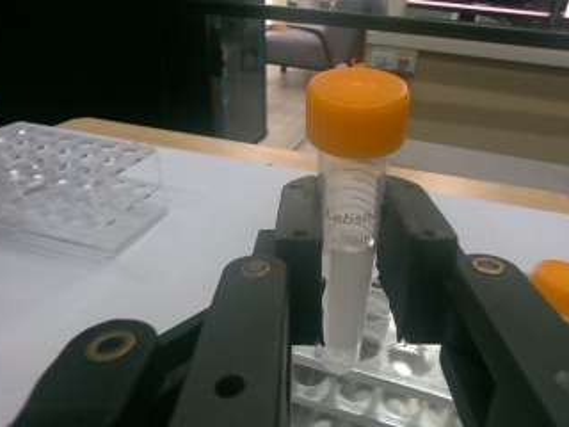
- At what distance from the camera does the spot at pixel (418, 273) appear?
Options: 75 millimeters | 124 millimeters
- 75 millimeters
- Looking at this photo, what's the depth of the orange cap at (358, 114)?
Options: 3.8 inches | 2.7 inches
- 2.7 inches
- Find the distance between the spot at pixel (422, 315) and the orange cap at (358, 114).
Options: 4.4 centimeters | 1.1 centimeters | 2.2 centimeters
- 4.4 centimeters
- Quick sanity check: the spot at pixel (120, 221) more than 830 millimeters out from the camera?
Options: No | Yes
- No
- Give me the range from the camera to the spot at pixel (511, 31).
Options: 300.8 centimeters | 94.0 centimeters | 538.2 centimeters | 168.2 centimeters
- 94.0 centimeters
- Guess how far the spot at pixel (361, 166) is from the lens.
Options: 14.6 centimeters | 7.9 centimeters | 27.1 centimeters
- 7.9 centimeters
